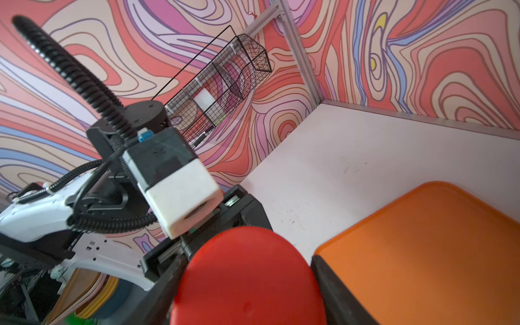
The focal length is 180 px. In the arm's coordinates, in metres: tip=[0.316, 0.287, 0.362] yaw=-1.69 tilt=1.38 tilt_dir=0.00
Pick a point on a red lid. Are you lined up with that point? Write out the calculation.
Red lid: pixel (248, 281)
Spot straight below the gripper: (252, 266)
Offset right in the picture ≈ 0.007 m (measured in the arm's xy plane; from this camera angle, the point appears left of the landing spot)
Offset up in the picture ≈ -0.013 m
Picture right, in the arm's axes = (cos(yaw), sin(yaw)) = (cos(-1.69), sin(-1.69)) = (-0.119, -0.993)
Picture up, in the arm's axes = (-sin(yaw), cos(yaw)) = (0.993, -0.119)
Move = offset right * picture right + offset up * picture up = 0.007 * (-0.119, -0.993) + (-0.013) * (0.993, -0.119) = (-0.014, -0.005) m
Goal = tip + move = (0.316, 0.287) + (-0.014, -0.005) = (0.302, 0.282) m
Distance to move = sqrt((-0.014)^2 + (-0.005)^2) = 0.015 m
Lined up (within 0.02 m)? 0.015 < 0.02, so yes
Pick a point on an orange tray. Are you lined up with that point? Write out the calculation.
Orange tray: pixel (426, 262)
Spot straight below the gripper: (252, 266)
Offset right in the picture ≈ 0.143 m
Offset up in the picture ≈ 0.102 m
Picture right, in the arm's axes = (cos(yaw), sin(yaw)) = (cos(-1.69), sin(-1.69)) = (-0.119, -0.993)
Picture up, in the arm's axes = (-sin(yaw), cos(yaw)) = (0.993, -0.119)
Move = offset right * picture right + offset up * picture up = 0.143 * (-0.119, -0.993) + 0.102 * (0.993, -0.119) = (0.084, -0.154) m
Goal = tip + move = (0.316, 0.287) + (0.084, -0.154) = (0.400, 0.133) m
Distance to move = sqrt(0.084^2 + (-0.154)^2) = 0.175 m
Lined up (within 0.02 m)? 0.175 >= 0.02, so no
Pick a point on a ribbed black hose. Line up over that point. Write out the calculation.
Ribbed black hose: pixel (36, 194)
Spot straight below the gripper: (252, 266)
Offset right in the picture ≈ -0.315 m
Offset up in the picture ≈ 0.129 m
Picture right, in the arm's axes = (cos(yaw), sin(yaw)) = (cos(-1.69), sin(-1.69)) = (-0.119, -0.993)
Picture up, in the arm's axes = (-sin(yaw), cos(yaw)) = (0.993, -0.119)
Move = offset right * picture right + offset up * picture up = -0.315 * (-0.119, -0.993) + 0.129 * (0.993, -0.119) = (0.166, 0.297) m
Goal = tip + move = (0.316, 0.287) + (0.166, 0.297) = (0.482, 0.584) m
Distance to move = sqrt(0.166^2 + 0.297^2) = 0.340 m
Already lined up (within 0.02 m)? 0.340 >= 0.02, so no
